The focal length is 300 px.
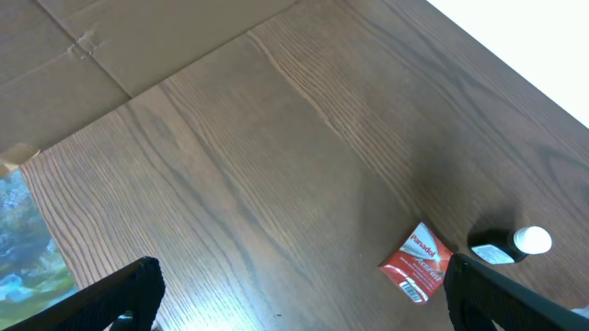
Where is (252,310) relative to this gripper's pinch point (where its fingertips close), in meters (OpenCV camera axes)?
(-0.060, 0.166, 0.316)

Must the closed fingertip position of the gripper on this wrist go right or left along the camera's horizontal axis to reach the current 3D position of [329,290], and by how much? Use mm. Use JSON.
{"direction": "right", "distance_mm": 48}

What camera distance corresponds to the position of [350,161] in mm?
490

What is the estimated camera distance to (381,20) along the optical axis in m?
0.599

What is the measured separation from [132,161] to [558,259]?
0.675 metres

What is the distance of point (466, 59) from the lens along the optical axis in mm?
564

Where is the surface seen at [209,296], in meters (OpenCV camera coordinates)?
(-0.123, 0.184, 0.418)

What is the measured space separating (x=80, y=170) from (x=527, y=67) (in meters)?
0.796

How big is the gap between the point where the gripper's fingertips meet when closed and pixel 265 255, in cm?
35.9

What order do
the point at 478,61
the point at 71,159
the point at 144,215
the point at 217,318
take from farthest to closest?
the point at 478,61
the point at 71,159
the point at 144,215
the point at 217,318

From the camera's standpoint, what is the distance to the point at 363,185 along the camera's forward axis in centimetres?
47.5

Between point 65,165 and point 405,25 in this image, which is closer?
point 65,165

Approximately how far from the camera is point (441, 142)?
503 mm

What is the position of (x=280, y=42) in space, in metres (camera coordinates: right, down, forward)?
(-0.032, -0.238, 0.577)

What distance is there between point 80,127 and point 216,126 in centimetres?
23.9

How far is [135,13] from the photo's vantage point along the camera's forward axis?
1.976ft

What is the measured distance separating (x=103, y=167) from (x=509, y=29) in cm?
73.6

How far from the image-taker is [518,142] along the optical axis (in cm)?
50.2

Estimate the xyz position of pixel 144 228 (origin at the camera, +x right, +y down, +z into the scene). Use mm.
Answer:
(-231, 95, 451)

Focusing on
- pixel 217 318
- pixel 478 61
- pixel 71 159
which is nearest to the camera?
pixel 217 318

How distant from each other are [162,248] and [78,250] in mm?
126

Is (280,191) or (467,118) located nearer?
(280,191)

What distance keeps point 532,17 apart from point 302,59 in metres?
0.385

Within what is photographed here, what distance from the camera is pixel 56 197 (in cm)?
47.0

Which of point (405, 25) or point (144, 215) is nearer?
point (144, 215)

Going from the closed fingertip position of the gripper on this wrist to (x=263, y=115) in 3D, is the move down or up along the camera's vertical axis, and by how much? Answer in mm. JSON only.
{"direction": "up", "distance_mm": 122}

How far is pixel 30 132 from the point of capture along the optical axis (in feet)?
1.672
